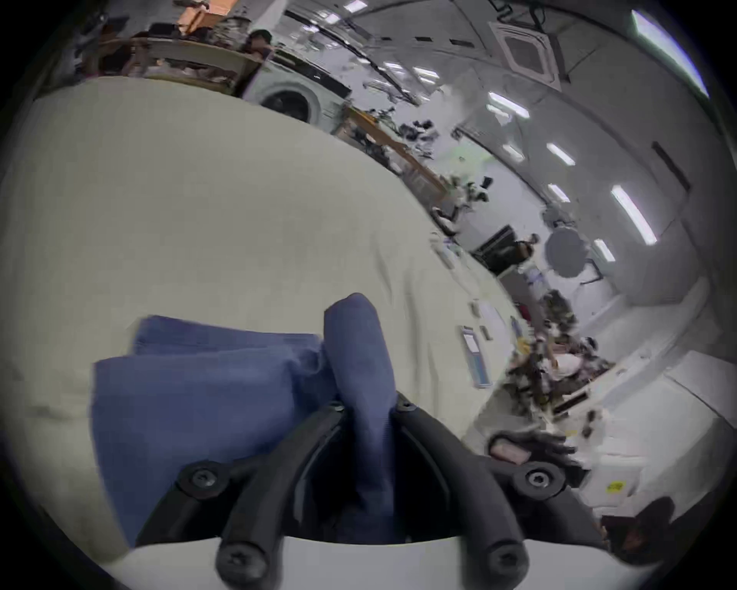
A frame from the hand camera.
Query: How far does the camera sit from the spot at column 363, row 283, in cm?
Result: 34.4 centimetres
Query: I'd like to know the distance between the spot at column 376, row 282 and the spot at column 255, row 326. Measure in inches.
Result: 9.0 inches
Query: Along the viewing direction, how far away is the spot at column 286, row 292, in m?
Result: 0.232 metres
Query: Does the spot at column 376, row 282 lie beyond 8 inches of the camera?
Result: yep
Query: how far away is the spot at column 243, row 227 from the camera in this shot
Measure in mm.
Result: 230 millimetres
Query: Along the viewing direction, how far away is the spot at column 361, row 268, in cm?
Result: 36.6 centimetres
